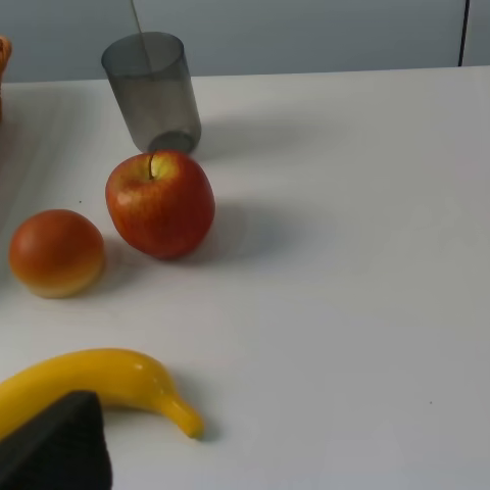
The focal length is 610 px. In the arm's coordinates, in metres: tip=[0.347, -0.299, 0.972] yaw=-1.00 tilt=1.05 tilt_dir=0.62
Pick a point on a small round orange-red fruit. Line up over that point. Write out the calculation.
Small round orange-red fruit: pixel (55, 252)
Where the gripper would land: below the picture
Gap right in the picture: about -0.208 m
Gap up in the picture: about 0.213 m
Picture right, in the arm's axes = (cos(yaw), sin(yaw)) = (cos(-1.00), sin(-1.00)) = (0.540, -0.841)
Picture up, in the arm's axes = (-sin(yaw), cos(yaw)) = (0.841, 0.540)
Move = gap right * picture right + gap up * picture up = -0.208 * (0.540, -0.841) + 0.213 * (0.841, 0.540) = (0.067, 0.290) m
Goal = tip + move = (0.347, -0.299) + (0.067, 0.290) = (0.414, -0.009) m
Distance to move = sqrt(0.067^2 + 0.290^2) = 0.298 m
Lined up already (within 0.02 m)? 0.298 >= 0.02, so no
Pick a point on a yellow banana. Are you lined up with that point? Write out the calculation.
Yellow banana: pixel (95, 383)
Where the gripper would land: below the picture
Gap right in the picture: about -0.161 m
Gap up in the picture: about 0.116 m
Picture right, in the arm's axes = (cos(yaw), sin(yaw)) = (cos(-1.00), sin(-1.00)) = (0.540, -0.841)
Picture up, in the arm's axes = (-sin(yaw), cos(yaw)) = (0.841, 0.540)
Move = gap right * picture right + gap up * picture up = -0.161 * (0.540, -0.841) + 0.116 * (0.841, 0.540) = (0.011, 0.198) m
Goal = tip + move = (0.347, -0.299) + (0.011, 0.198) = (0.358, -0.101) m
Distance to move = sqrt(0.011^2 + 0.198^2) = 0.198 m
Lined up (within 0.02 m)? 0.198 >= 0.02, so no
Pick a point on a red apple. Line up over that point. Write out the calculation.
Red apple: pixel (159, 202)
Where the gripper would land: below the picture
Gap right in the picture: about -0.137 m
Gap up in the picture: about 0.246 m
Picture right, in the arm's axes = (cos(yaw), sin(yaw)) = (cos(-1.00), sin(-1.00)) = (0.540, -0.841)
Picture up, in the arm's axes = (-sin(yaw), cos(yaw)) = (0.841, 0.540)
Move = gap right * picture right + gap up * picture up = -0.137 * (0.540, -0.841) + 0.246 * (0.841, 0.540) = (0.133, 0.248) m
Goal = tip + move = (0.347, -0.299) + (0.133, 0.248) = (0.480, -0.051) m
Distance to move = sqrt(0.133^2 + 0.248^2) = 0.281 m
Lined up already (within 0.02 m)? 0.281 >= 0.02, so no
